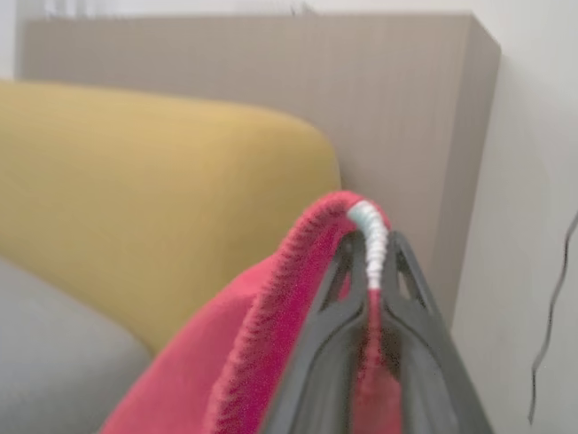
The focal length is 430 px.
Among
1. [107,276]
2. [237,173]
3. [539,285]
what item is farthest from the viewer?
[539,285]

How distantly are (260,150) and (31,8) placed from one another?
133.9 centimetres

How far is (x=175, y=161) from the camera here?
665 mm

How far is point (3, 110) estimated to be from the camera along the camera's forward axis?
3.163 feet

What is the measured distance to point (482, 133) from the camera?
902 millimetres

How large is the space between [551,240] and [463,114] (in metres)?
0.372

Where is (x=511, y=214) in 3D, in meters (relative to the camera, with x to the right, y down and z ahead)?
(0.509, -0.006, 0.928)

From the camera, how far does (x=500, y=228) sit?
937mm

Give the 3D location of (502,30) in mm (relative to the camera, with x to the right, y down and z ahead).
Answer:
(468, -415, 883)

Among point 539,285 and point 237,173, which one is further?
point 539,285

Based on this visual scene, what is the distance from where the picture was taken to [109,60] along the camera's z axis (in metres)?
1.257

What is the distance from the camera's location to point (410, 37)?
0.751m

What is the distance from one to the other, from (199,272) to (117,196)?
0.190 meters

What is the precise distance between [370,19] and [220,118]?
359 millimetres

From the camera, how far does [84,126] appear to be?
794mm

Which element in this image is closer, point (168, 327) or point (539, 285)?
point (168, 327)

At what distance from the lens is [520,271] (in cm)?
92.4

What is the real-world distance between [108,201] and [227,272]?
0.770 ft

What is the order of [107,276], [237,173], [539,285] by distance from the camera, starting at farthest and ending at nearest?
1. [539,285]
2. [107,276]
3. [237,173]

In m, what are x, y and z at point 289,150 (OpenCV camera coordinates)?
(0.003, -0.110, 0.729)

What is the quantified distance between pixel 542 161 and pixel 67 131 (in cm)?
93.5

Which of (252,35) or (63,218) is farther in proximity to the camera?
(252,35)

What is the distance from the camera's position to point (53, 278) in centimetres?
87.3
